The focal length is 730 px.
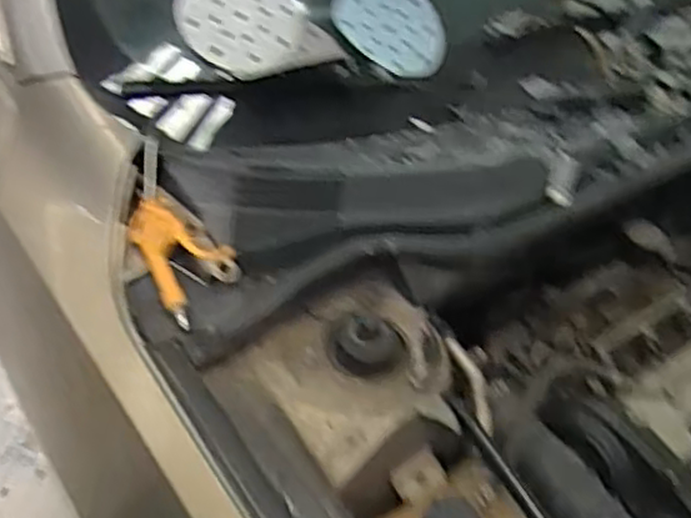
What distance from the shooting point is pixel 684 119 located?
1.066m

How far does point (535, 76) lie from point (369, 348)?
1.761ft

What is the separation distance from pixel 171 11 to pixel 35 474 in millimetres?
1060

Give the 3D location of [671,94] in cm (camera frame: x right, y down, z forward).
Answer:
(49.6, -25.1, 109.8)

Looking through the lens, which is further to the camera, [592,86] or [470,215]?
[592,86]

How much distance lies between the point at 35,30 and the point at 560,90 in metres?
0.694

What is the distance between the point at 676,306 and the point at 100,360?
0.814 meters

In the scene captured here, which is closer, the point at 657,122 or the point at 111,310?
the point at 111,310

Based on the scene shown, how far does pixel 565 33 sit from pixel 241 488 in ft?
2.763

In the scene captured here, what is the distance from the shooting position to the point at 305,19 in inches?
36.73

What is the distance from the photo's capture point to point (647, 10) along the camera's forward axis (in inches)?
47.68

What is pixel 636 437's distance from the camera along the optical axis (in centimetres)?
82.5

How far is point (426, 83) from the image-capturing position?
94.9 centimetres

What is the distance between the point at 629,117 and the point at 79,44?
77.1 centimetres

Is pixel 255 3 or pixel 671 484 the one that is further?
pixel 255 3

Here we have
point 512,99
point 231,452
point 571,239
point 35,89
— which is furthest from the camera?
point 571,239

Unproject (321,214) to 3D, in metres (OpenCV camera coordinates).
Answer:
(-0.027, -0.051, 0.834)

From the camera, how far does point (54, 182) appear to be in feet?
2.785

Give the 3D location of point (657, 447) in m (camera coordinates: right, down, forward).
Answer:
(0.350, 0.211, 0.816)

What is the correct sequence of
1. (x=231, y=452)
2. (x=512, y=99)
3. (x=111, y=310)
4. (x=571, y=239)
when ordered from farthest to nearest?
(x=571, y=239), (x=512, y=99), (x=111, y=310), (x=231, y=452)

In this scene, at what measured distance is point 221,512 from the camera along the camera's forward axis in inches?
25.13

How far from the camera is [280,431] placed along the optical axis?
0.704 metres

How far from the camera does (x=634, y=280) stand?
1.105 meters
